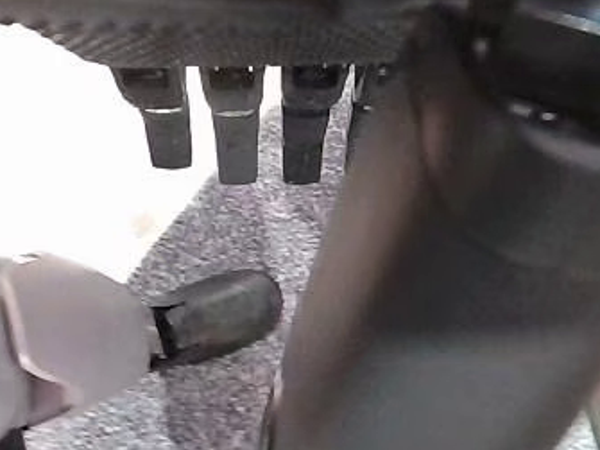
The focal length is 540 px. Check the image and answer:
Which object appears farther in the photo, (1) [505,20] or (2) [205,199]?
(2) [205,199]

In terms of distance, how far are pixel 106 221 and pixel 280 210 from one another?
172 mm

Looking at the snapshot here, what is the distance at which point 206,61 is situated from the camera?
86 mm

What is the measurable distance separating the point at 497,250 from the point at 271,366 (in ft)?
1.559

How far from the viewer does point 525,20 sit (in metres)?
0.057

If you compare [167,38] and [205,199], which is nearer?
[167,38]

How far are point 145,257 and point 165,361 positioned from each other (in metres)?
0.105

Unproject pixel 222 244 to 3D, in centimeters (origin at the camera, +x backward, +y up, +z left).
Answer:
(-52.7, -1.9, 7.6)

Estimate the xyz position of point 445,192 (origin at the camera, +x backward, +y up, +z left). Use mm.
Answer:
(-62, 4, -16)

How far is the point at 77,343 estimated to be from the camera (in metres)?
0.215

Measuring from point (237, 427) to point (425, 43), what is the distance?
48.7cm

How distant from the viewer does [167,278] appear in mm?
515

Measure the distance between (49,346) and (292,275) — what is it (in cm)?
34.6

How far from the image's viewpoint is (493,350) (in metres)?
0.068

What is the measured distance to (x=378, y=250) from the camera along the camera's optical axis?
6.9cm

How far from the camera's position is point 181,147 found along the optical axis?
160mm

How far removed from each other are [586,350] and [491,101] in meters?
0.032

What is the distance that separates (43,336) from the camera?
192 millimetres

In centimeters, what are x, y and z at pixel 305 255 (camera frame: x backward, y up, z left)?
(-53.4, -3.0, -0.5)

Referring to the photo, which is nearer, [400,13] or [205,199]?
[400,13]

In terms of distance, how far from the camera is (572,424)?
0.245ft
